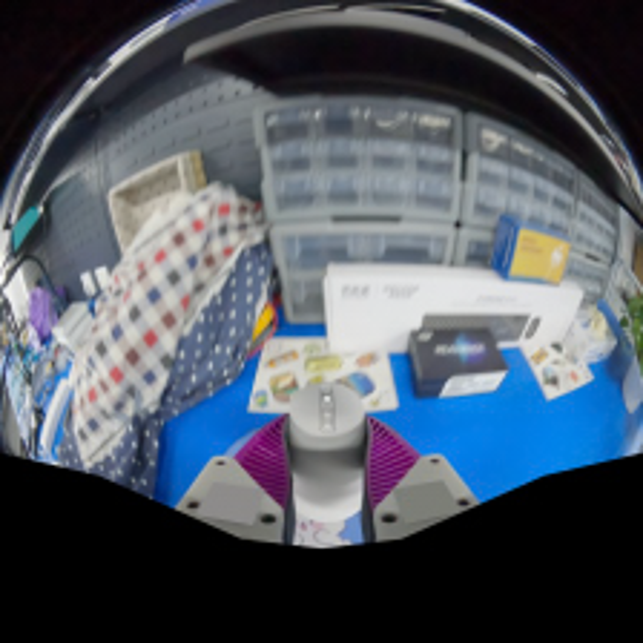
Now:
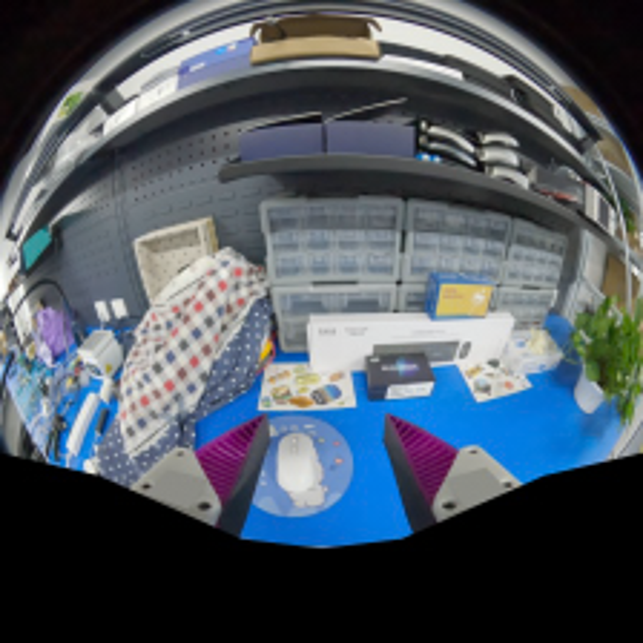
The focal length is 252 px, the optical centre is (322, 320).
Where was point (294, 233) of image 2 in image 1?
[304, 144]
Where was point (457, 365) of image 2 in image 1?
[521, 348]
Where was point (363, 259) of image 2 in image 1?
[409, 184]
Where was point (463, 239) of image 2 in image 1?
[534, 178]
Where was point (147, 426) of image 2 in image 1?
[100, 428]
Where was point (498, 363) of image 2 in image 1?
[560, 347]
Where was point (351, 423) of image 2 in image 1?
hidden
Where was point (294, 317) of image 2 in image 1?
[305, 271]
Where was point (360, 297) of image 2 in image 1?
[403, 242]
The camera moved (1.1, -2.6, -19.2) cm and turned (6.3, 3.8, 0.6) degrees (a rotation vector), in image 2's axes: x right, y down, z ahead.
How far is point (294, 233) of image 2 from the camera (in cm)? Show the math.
Match in image 1: (304, 144)
Lens distortion: too large to triangulate
Depth by eye ≈ 48.6 cm
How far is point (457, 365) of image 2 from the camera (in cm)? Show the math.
Match in image 1: (521, 348)
Lens distortion: too large to triangulate
Depth by eye ≈ 57.7 cm
